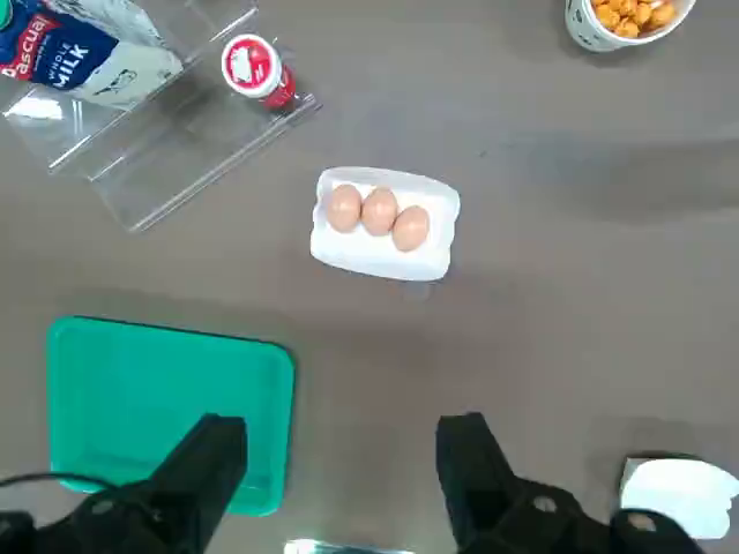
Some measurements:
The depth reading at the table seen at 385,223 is 53.8 centimetres.
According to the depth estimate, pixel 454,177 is 55.5 centimetres from the camera.
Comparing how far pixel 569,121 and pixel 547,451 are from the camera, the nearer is pixel 569,121.
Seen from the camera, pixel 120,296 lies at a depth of 60.6 centimetres.
